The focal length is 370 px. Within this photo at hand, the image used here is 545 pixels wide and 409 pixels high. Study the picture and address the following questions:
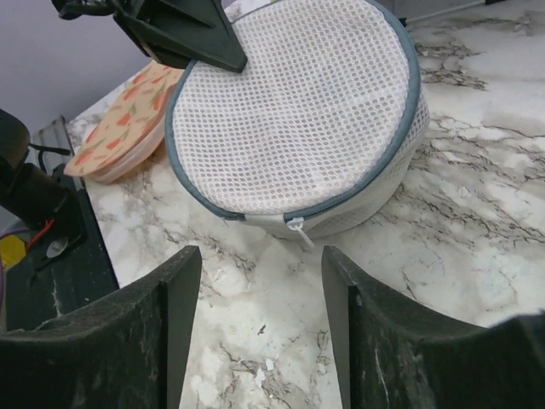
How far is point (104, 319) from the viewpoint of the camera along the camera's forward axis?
0.08m

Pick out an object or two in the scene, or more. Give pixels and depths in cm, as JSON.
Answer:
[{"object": "bag", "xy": [295, 111], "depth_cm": 23.0}]

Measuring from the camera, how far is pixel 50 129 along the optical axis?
68.6 centimetres

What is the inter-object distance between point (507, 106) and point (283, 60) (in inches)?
7.88

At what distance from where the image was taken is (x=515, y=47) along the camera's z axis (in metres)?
0.34

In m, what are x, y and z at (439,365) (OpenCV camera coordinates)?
(0.022, 0.021, 0.048)

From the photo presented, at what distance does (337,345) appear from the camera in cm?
11.9

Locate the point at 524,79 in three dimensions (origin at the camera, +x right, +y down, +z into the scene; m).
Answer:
(0.220, -0.109, 0.318)

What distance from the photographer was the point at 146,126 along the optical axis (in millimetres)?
480

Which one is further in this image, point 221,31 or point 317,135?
point 221,31

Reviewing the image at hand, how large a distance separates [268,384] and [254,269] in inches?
3.63

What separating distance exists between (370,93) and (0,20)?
25.94 inches

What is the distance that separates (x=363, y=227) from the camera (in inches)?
11.51

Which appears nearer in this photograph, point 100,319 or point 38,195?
point 100,319

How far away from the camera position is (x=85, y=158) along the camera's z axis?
0.50 meters

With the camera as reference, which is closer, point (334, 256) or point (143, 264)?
point (334, 256)

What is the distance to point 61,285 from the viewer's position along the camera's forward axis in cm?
39.6

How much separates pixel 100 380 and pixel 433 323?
0.06 m
